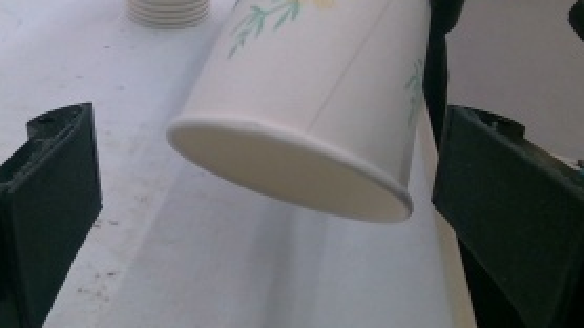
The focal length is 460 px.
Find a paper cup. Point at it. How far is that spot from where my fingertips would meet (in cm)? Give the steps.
Where the fingertips would meet: pixel (265, 156), depth ≈ 11.4 cm
Paper cup: pixel (293, 123), depth ≈ 9.6 cm
Ahead = object depth - fingertip depth = 9.6 - 11.4 = -1.8 cm
Right of the fingertips ≈ 0.4 cm
Down from the fingertips ≈ -0.8 cm
Total distance = √(ahead² + right² + down²) = √((-1.8)² + 0.4² + (-0.8)²) = 2.0 cm
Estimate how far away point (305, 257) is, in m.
0.208
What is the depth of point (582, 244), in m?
0.066
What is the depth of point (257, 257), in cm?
20.7
